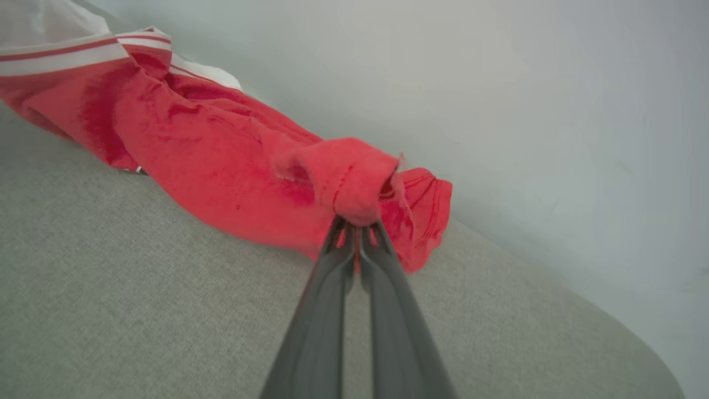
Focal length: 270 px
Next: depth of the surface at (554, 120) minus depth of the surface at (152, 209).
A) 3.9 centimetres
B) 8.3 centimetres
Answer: B)
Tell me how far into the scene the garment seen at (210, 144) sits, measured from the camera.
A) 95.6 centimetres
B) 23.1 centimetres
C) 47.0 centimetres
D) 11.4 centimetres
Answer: B)
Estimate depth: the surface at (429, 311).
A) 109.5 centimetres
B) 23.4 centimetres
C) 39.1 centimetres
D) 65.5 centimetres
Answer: B)
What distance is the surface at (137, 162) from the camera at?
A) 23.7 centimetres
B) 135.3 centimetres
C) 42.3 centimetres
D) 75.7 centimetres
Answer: A)
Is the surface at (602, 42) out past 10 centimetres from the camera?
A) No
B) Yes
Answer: B)
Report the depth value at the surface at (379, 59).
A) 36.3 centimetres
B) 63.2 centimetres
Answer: A)
